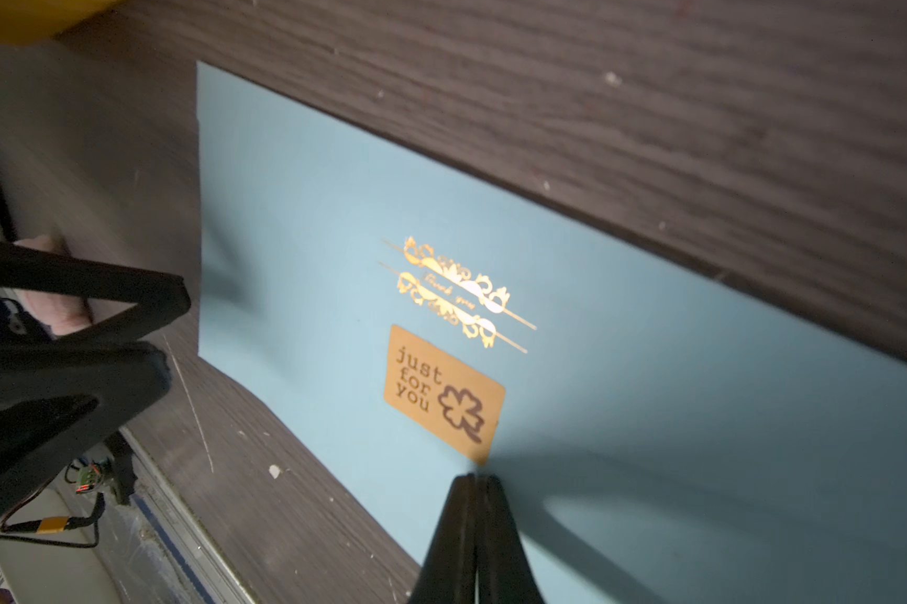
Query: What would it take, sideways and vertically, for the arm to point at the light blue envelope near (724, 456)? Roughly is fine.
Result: 4 centimetres to the right, 4 centimetres up
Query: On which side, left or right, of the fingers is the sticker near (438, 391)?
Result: left
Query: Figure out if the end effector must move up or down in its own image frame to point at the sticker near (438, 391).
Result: up
